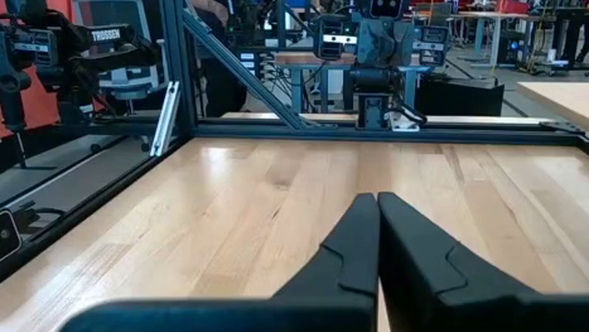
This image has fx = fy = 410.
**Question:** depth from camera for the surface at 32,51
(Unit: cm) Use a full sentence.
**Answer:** The distance between the lens and the surface at 32,51 is 66.3cm.

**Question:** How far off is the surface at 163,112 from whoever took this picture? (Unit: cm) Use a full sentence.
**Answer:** By my estimate, the surface at 163,112 is 74.8cm from the camera.

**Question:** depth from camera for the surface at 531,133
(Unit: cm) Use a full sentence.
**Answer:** The range from the camera to the surface at 531,133 is 69.0cm.

